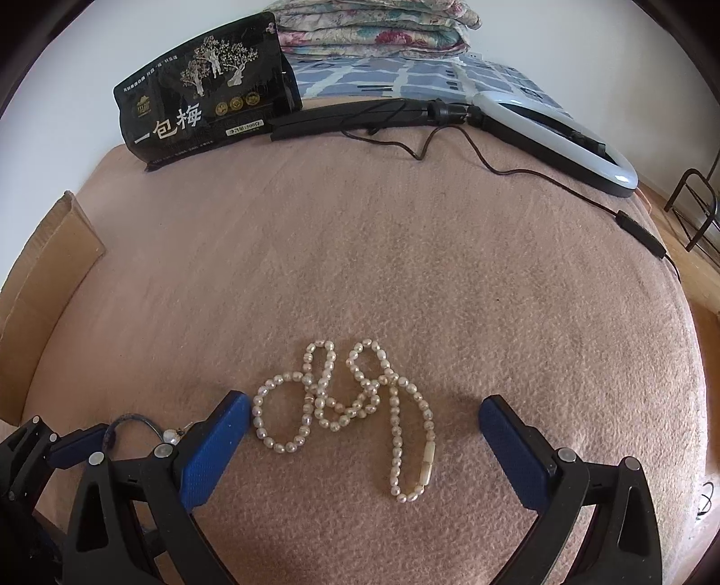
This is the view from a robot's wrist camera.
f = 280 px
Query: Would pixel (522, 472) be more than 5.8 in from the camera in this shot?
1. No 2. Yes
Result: 1
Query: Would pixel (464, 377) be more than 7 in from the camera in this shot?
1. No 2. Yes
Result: 1
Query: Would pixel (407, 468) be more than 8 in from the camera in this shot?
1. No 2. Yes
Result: 1
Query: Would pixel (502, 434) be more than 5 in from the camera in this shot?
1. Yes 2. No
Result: 2
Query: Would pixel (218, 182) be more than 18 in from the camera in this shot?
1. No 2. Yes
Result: 1
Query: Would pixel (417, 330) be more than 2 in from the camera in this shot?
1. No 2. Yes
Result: 2
